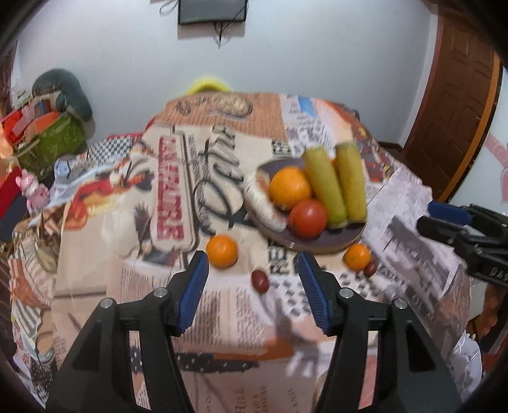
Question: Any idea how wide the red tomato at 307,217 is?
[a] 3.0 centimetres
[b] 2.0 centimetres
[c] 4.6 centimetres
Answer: c

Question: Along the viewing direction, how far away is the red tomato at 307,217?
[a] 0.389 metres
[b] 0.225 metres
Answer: b

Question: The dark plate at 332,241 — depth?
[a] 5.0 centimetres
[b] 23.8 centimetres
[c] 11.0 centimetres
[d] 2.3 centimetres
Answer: b

